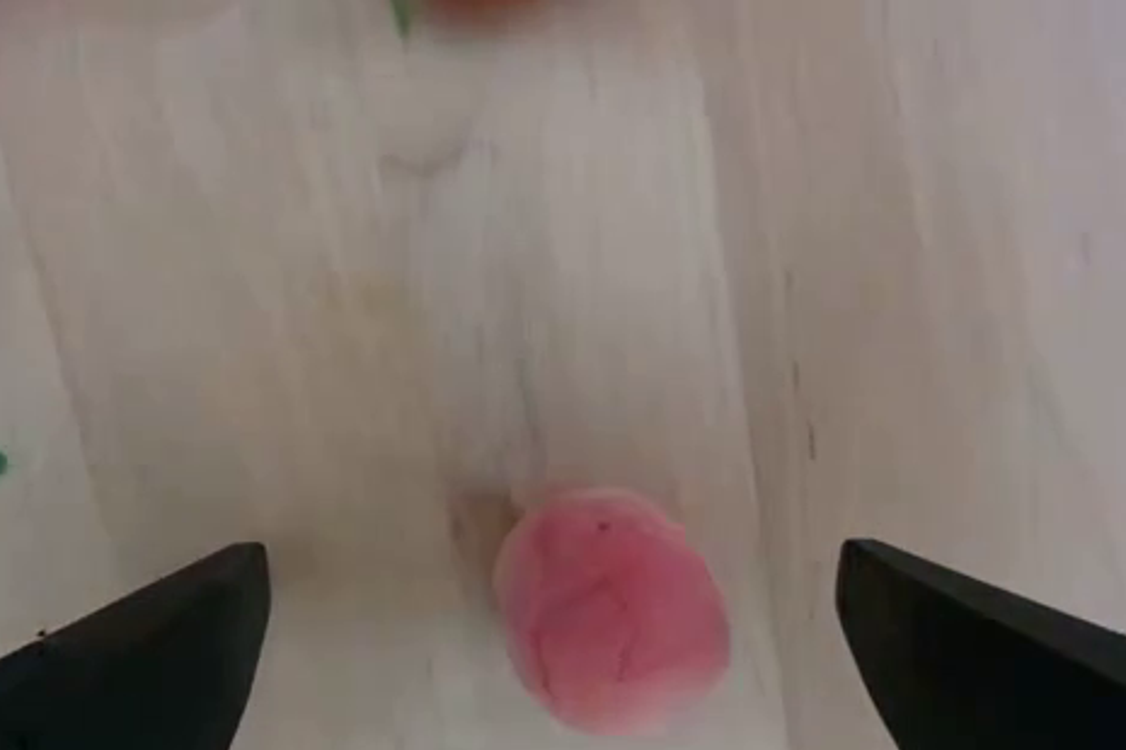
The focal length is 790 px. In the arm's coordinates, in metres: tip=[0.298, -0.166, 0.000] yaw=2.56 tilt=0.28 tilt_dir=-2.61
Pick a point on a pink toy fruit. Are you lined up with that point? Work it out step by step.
Pink toy fruit: pixel (604, 581)
Going straight down, the gripper lands at: (551, 573)
Gap right in the picture ≈ 0.004 m
Gap up in the picture ≈ 0.001 m
Picture right, in the arm's axes = (cos(yaw), sin(yaw)) = (cos(2.56), sin(2.56)) = (-0.836, 0.549)
Picture up, in the arm's axes = (-sin(yaw), cos(yaw)) = (-0.549, -0.836)
Move = gap right · picture right + gap up · picture up = 0.004 · (-0.836, 0.549) + 0.001 · (-0.549, -0.836) = (-0.004, 0.001) m
New position = tip + move = (0.298, -0.166) + (-0.004, 0.001) = (0.294, -0.165) m
Distance to move = √((-0.004)² + 0.001²) = 0.004 m
Lined up (within 0.02 m)? 0.004 < 0.02, so yes
